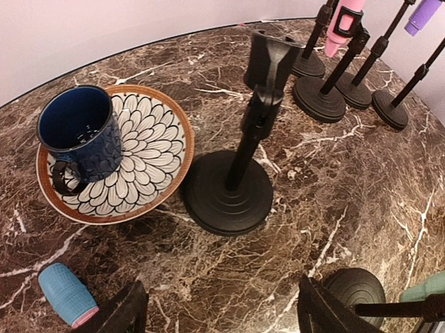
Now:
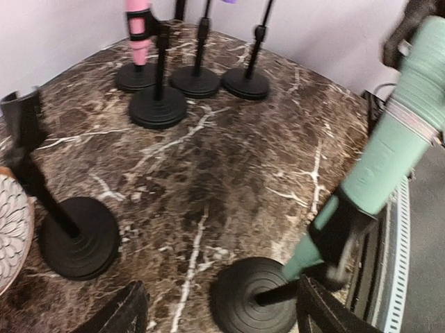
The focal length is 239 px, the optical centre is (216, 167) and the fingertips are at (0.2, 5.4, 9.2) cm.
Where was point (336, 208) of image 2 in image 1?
out of view
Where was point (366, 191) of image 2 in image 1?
out of view
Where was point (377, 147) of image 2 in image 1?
out of view
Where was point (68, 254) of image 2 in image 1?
[217, 204]
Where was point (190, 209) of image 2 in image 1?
[333, 204]
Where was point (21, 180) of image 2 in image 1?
[262, 119]
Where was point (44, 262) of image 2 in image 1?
[181, 203]
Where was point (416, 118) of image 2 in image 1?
out of view
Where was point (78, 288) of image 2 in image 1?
[211, 240]
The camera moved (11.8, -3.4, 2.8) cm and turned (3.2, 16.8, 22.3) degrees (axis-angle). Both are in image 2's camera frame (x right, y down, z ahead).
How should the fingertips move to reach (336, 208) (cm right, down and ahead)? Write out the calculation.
Match in image 1: out of view, so can't triangulate
Estimated depth ≈ 14.4 cm
Right of the camera ≈ 8.0 cm
Down from the camera ≈ 2.7 cm
Offset = (right, down, depth) − fingertips = (8.0, 2.7, 14.4) − (0.2, 5.4, 9.2) = (7.8, -2.7, 5.2) cm
Between the fingers? no
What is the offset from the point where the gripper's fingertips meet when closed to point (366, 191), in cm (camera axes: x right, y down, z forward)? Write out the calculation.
Match in image 1: out of view, so can't triangulate
Estimated depth ≈ 12.7 cm
Right of the camera ≈ 9.3 cm
Down from the camera ≈ 1.5 cm
Offset = (right, down, depth) − fingertips = (9.3, 1.5, 12.7) − (0.2, 5.4, 9.2) = (9.1, -3.9, 3.5) cm
Between the fingers? no
